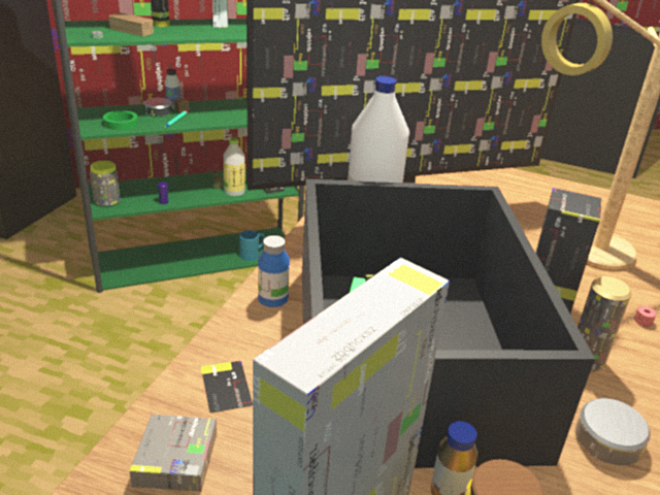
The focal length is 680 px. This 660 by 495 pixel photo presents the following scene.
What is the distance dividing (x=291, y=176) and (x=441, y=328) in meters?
0.38

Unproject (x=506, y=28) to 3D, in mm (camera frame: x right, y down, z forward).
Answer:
(307, -380, 1160)

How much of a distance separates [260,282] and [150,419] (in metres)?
0.28

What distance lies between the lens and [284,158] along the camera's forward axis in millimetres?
1164

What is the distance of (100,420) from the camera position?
1.82 metres

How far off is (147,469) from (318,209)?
45.7 cm

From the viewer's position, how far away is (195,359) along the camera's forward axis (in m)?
0.93

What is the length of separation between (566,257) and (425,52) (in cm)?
43.7

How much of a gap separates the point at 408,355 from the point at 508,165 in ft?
2.71

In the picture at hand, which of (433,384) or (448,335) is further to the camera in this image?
(448,335)

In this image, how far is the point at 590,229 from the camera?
2.937ft

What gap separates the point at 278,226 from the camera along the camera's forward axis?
8.813ft

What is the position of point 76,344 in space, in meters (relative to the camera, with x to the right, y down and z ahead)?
(-0.753, 0.291, 2.067)

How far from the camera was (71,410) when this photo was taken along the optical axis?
1846mm

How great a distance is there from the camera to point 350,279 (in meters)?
1.10

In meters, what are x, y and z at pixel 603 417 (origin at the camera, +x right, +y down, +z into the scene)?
(0.340, 0.211, 0.823)

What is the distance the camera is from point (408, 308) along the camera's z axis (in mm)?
560

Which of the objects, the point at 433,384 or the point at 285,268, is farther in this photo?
the point at 285,268

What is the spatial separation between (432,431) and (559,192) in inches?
15.80

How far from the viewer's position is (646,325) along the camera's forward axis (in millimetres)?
1041
